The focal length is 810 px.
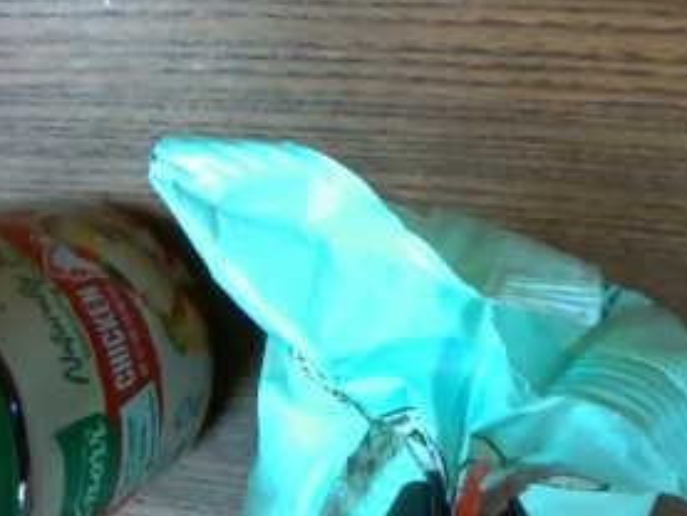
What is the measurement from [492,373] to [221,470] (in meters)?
0.097

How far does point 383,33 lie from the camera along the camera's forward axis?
158mm

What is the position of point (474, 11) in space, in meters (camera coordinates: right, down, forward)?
(0.025, -0.047, 0.151)

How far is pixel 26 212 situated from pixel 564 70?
0.335 ft

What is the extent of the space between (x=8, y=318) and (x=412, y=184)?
0.246 ft

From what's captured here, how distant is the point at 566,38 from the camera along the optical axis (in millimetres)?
147

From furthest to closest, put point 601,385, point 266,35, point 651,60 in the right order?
point 266,35 → point 651,60 → point 601,385

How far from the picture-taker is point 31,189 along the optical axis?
188 millimetres

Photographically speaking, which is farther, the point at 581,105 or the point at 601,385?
the point at 581,105

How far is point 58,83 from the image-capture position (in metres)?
0.182

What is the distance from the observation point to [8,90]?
0.186 meters

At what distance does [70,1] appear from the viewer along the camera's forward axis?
178mm

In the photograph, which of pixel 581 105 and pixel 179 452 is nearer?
pixel 581 105

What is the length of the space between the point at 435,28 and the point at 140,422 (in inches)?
3.55

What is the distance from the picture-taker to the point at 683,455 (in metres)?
0.105

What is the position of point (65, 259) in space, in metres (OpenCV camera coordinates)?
(-0.046, 0.000, 0.145)

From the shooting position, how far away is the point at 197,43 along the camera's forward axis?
0.170 meters

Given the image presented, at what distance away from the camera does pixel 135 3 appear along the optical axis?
0.173 m

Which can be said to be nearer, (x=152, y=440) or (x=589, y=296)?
(x=589, y=296)

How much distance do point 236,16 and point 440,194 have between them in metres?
0.056

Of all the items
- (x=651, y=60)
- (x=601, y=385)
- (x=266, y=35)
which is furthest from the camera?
(x=266, y=35)

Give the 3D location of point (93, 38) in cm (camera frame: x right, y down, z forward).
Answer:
(-5.2, -4.7, 17.8)

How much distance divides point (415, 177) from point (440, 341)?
0.058 m
